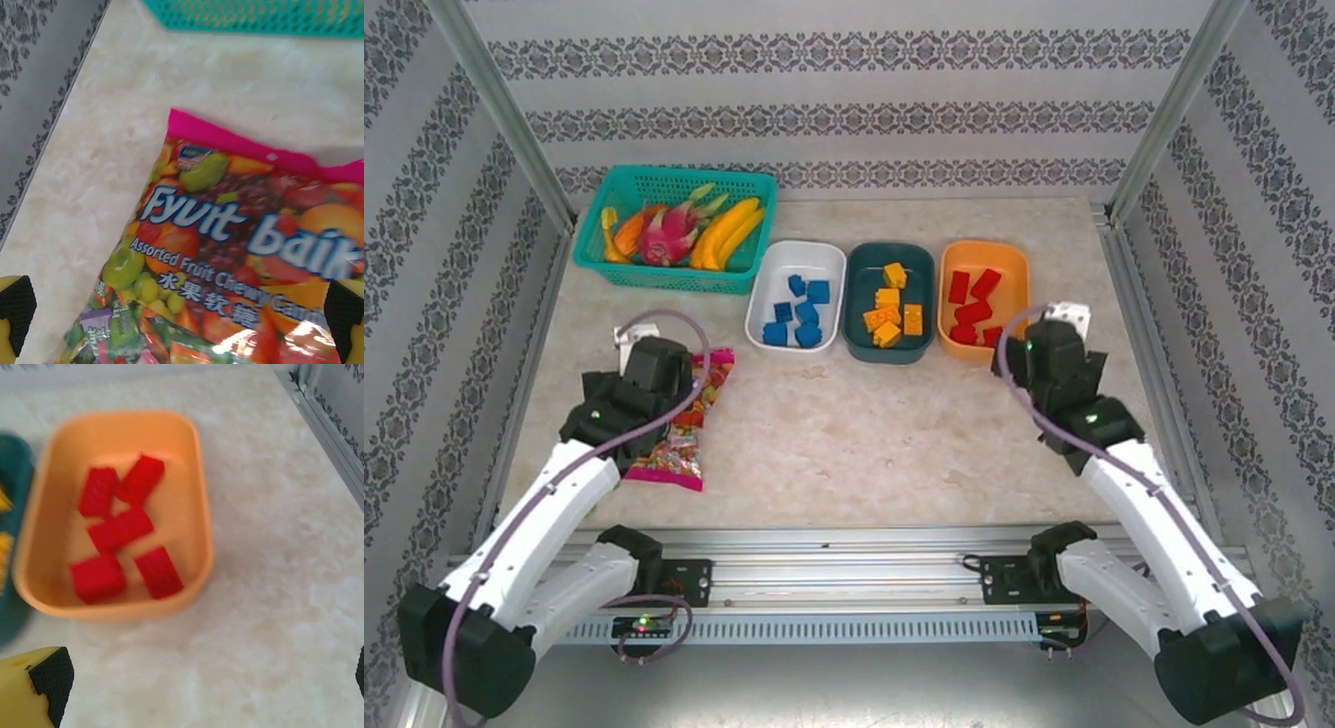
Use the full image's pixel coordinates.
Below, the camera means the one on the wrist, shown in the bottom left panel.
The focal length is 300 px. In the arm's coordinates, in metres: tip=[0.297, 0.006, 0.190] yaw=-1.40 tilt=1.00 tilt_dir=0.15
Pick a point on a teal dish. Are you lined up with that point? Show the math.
Teal dish: pixel (5, 447)
Going straight down, the gripper lands at: (207, 705)
Offset right in the picture ≈ -0.229 m
Offset up in the picture ≈ 0.255 m
Picture right, in the arm's axes = (cos(yaw), sin(yaw)) = (cos(-1.40), sin(-1.40)) = (0.170, -0.985)
Picture up, in the arm's axes = (-sin(yaw), cos(yaw)) = (0.985, 0.170)
Move = offset right · picture right + offset up · picture up = -0.229 · (0.170, -0.985) + 0.255 · (0.985, 0.170) = (0.212, 0.269) m
New position = tip + move = (0.297, 0.006) + (0.212, 0.269) = (0.509, 0.275) m
Distance to move = √(0.212² + 0.269²) = 0.342 m
Lined up (within 0.02 m)? 0.342 ≥ 0.02, so no
